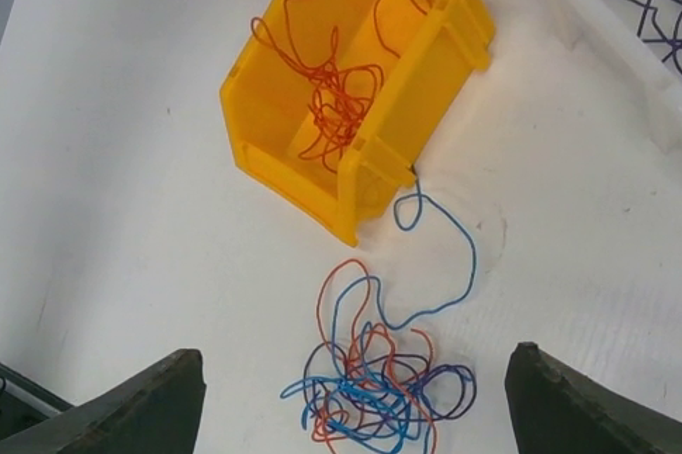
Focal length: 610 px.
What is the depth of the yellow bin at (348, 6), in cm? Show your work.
Real size ≈ 12.8 cm
Opposite edges: (271, 4), (442, 115)
Apparent size = sqrt((442 - 271)^2 + (115 - 4)^2) = 204 px
Depth = focal length * real size / apparent size = 610 * 12.8 / 204 = 38.3 cm
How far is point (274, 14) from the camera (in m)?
0.381
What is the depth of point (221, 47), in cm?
50.8
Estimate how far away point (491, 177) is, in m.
0.384
